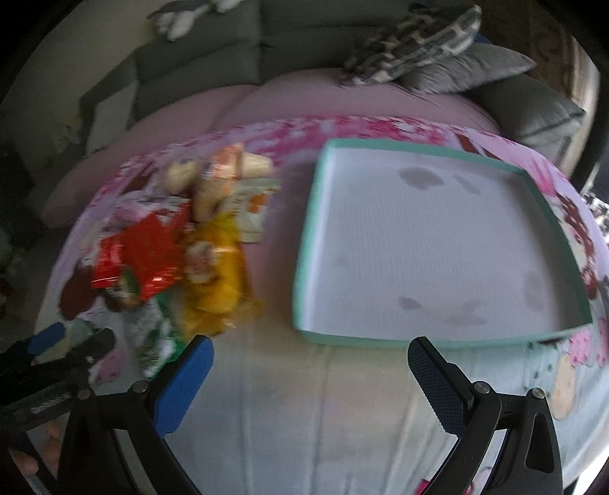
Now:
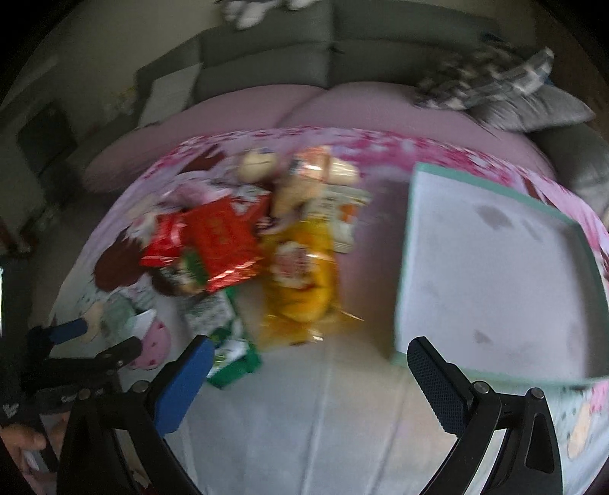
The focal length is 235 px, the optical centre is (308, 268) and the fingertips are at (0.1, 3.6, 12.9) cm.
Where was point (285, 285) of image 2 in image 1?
[194, 282]
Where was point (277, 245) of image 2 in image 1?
[188, 247]
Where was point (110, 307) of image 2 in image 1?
[74, 332]
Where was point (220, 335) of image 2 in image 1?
[153, 337]
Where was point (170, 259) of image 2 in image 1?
[114, 278]
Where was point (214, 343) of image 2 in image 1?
[149, 345]
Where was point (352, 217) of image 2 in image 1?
[261, 206]
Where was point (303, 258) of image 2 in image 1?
[208, 254]
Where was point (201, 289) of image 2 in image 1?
[138, 301]
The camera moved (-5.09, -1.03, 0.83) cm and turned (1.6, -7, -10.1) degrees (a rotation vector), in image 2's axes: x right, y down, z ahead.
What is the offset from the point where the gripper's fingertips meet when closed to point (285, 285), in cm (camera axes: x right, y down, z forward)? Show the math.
Same point in image 1: (194, 282)
Lens distortion: too large to triangulate
Depth by eye ≈ 16.6 cm
Right of the camera = (x - centre x) * depth / focal length = (285 - 308) * 16.6 / 235 = -1.6 cm
Down from the camera = (y - centre y) * depth / focal length = (285 - 268) * 16.6 / 235 = 1.2 cm
Offset = (right, down, depth) - fingertips = (-1.6, 1.2, 16.6) - (0.1, 3.6, 12.9) = (-1.7, -2.4, 3.7) cm
Would the fingertips close on that exact spot? no
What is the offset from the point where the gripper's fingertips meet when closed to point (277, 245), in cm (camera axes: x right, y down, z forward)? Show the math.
Same point in image 1: (188, 247)
Lens distortion: too large to triangulate
Depth by eye ≈ 18.4 cm
Right of the camera = (x - centre x) * depth / focal length = (277 - 308) * 18.4 / 235 = -2.4 cm
Down from the camera = (y - centre y) * depth / focal length = (245 - 268) * 18.4 / 235 = -1.8 cm
Offset = (right, down, depth) - fingertips = (-2.4, -1.8, 18.4) - (0.1, 3.6, 12.9) = (-2.5, -5.4, 5.5) cm
Would the fingertips close on that exact spot? no
